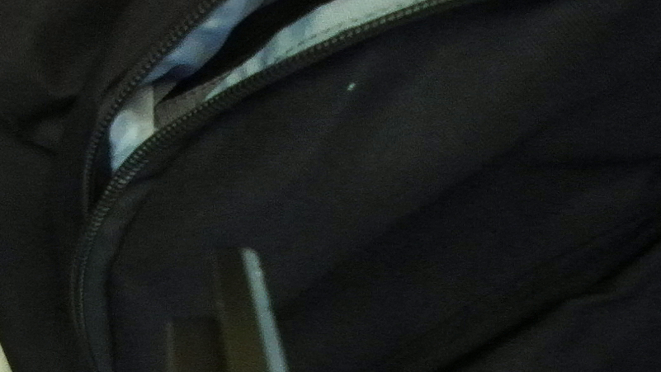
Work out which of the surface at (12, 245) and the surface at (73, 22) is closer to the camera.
The surface at (73, 22).
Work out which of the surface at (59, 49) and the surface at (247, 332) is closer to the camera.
The surface at (247, 332).
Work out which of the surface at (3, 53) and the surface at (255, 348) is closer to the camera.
The surface at (255, 348).
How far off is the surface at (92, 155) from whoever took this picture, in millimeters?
255mm.
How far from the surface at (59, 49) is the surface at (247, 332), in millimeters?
155mm.
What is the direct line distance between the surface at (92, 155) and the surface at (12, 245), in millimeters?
67mm.
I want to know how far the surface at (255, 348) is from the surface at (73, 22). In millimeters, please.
163mm.
